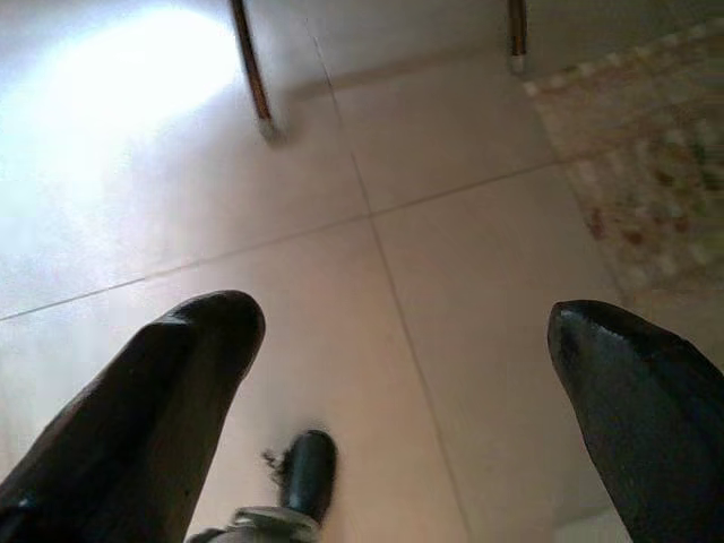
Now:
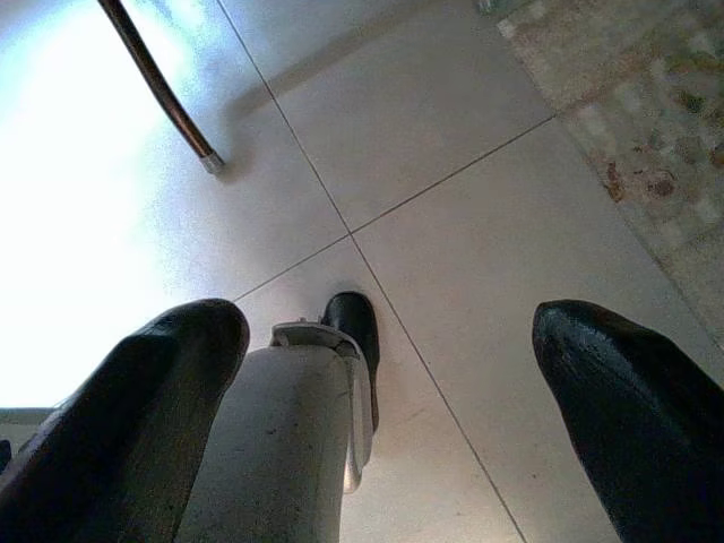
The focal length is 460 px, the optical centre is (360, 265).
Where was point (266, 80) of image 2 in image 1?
[329, 77]
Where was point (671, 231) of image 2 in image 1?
[637, 274]
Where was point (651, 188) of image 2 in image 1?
[625, 235]
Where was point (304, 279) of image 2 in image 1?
[321, 244]
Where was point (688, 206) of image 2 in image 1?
[652, 257]
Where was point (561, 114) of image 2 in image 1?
[563, 162]
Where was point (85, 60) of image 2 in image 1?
[179, 25]
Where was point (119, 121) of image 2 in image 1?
[193, 78]
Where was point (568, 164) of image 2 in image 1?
[562, 202]
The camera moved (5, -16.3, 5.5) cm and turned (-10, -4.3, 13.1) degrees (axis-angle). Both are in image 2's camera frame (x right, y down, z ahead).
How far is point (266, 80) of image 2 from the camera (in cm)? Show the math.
In image 1: (329, 77)
Lens distortion: small
With the camera's turn undone = (329, 77) rotated by (10, 4.3, -13.1) degrees = (307, -13)
Parallax in y = -13 - 80 = -93 px
Pixels from centre = -13 - 265 = -278 px
Depth = (focal length * move down - pixels from centre * move ahead) / parallax = (460 * (-16.3) - (-278) * 5.5) / (-93) = (-7498 - (-1529)) / (-93) = -5969 / (-93) = 64.2 cm
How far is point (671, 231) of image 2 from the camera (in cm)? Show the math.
In image 1: (637, 274)
Lens distortion: small
With the camera's turn undone = (637, 274) rotated by (10, 4.3, -13.1) degrees = (679, 120)
Parallax in y = 120 - 231 = -111 px
Pixels from centre = 120 - 265 = -145 px
Depth = (focal length * move down - pixels from centre * move ahead) / parallax = (460 * (-16.3) - (-145) * 5.5) / (-111) = (-7498 - (-797.5)) / (-111) = -6700.5 / (-111) = 60.4 cm
